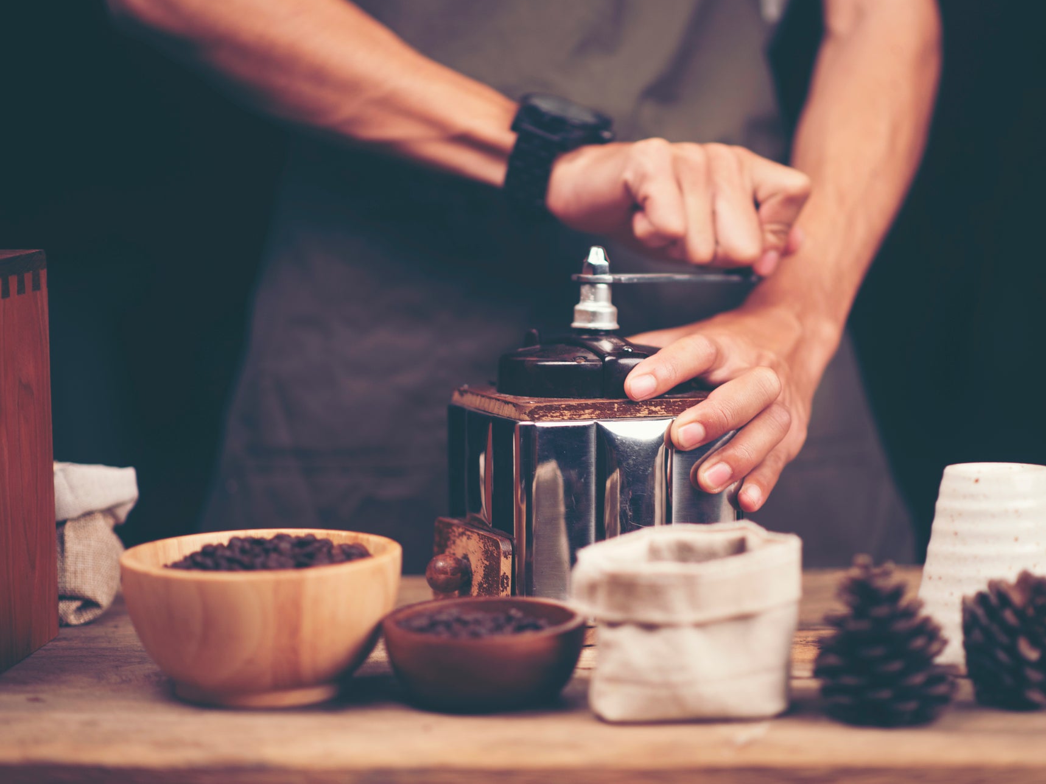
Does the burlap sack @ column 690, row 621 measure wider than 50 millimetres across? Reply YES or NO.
YES.
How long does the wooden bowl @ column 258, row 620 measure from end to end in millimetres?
116 millimetres.
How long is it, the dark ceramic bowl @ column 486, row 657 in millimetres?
84 millimetres.
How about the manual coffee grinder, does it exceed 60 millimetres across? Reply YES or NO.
YES.
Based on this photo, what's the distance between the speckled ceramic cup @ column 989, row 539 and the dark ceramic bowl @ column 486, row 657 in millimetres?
249 millimetres.
